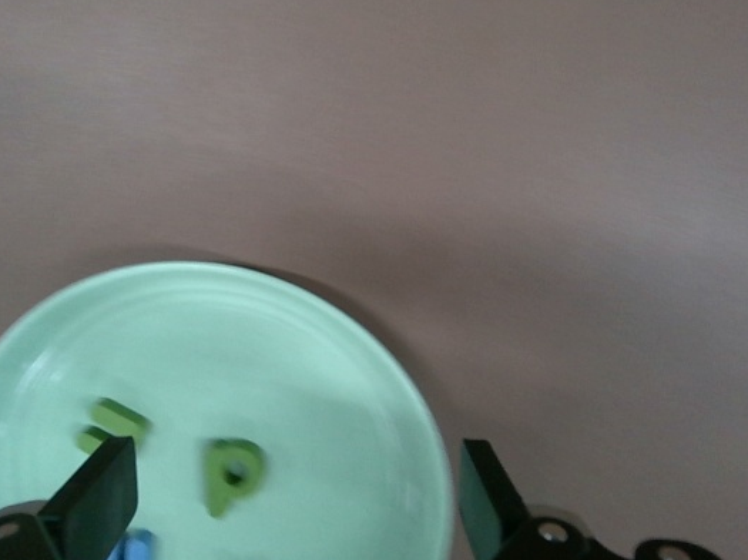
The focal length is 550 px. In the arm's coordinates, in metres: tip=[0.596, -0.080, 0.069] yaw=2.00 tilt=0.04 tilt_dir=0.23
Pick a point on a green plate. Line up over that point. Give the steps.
Green plate: pixel (221, 351)
Spot straight below the gripper: (309, 388)
Offset right in the picture: about -0.036 m
Offset up in the picture: about 0.017 m
Picture right, in the arm's axes = (cos(yaw), sin(yaw)) = (cos(2.00), sin(2.00)) = (-0.416, 0.909)
Picture up, in the arm's axes = (-sin(yaw), cos(yaw)) = (-0.909, -0.416)
Move = offset right * picture right + offset up * picture up = -0.036 * (-0.416, 0.909) + 0.017 * (-0.909, -0.416) = (0.000, -0.040) m
New position = tip + move = (0.596, -0.080) + (0.000, -0.040) = (0.596, -0.120) m
Distance to move = sqrt(0.000^2 + (-0.040)^2) = 0.040 m
Lined up before moving (within 0.02 m)? 0.040 >= 0.02, so no
